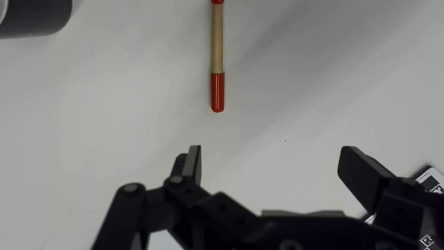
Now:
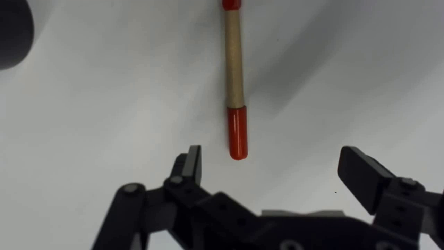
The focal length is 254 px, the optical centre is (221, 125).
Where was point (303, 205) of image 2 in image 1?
[263, 150]
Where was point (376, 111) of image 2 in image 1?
[314, 82]
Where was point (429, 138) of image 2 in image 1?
[349, 102]
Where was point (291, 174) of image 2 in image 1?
[255, 126]
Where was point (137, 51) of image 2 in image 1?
[147, 28]
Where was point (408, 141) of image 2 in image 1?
[335, 104]
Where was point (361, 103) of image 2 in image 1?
[304, 75]
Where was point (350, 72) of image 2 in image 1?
[297, 53]
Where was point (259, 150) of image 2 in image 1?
[233, 107]
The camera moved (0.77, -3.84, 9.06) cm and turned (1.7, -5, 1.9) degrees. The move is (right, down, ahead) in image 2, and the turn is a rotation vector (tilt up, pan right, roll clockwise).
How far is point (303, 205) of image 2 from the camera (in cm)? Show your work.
In image 1: (263, 150)
Lens distortion: small
With the camera's turn undone = (263, 150) rotated by (-1.7, 5, -1.9) degrees = (287, 156)
Parallax in y = 156 − 205 = -49 px
Pixels from centre = 156 − 125 = 31 px
Depth = (focal length × move down − pixels from centre × move ahead) / parallax = (254 × (-3.84) − 31 × 9.06) / (-49) = (-975.36 − 280.86) / (-49) = -1256.22 / (-49) = 25.6 cm
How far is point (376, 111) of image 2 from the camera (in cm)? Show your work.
In image 1: (314, 82)
Lens distortion: small
With the camera's turn undone = (314, 82) rotated by (-1.7, 5, -1.9) degrees = (338, 85)
Parallax in x = 338 − 376 = -38 px
Pixels from centre = 338 − 221 = 117 px
Depth = (focal length × move right − pixels from centre × move ahead) / parallax = (254 × 0.77 − 117 × 9.06) / (-38) = (195.58 − 1060.02) / (-38) = -864.44 / (-38) = 22.7 cm
